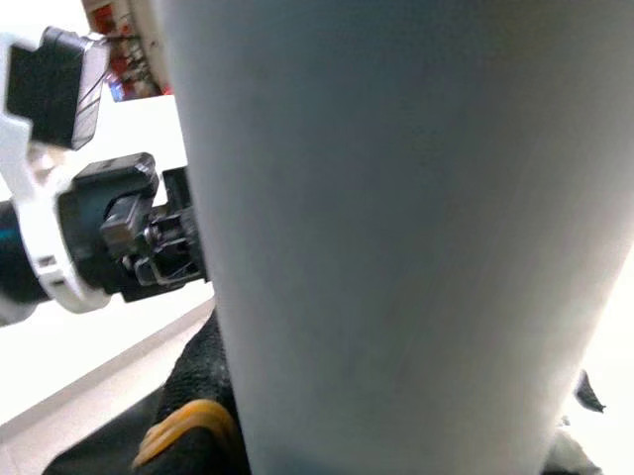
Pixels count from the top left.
Measured from the camera, the spot at (x=501, y=318) is 47 millimetres away.
Of the spot at (x=292, y=262) and the spot at (x=58, y=132), the camera is closer to the spot at (x=292, y=262).
The distance from the camera to the spot at (x=109, y=282) is 148 millimetres.
The actual distance between the spot at (x=109, y=282) and the spot at (x=292, y=262) is close to 126 millimetres.
Relative to the camera, the spot at (x=151, y=201) sits at a depth of 150 millimetres.
The spot at (x=230, y=240) appears at a camera distance of 50 millimetres.
The distance between the camera and the spot at (x=538, y=199) comes out to 41 millimetres.
Going straight from the spot at (x=230, y=240) to the spot at (x=58, y=132) covers 107 millimetres.
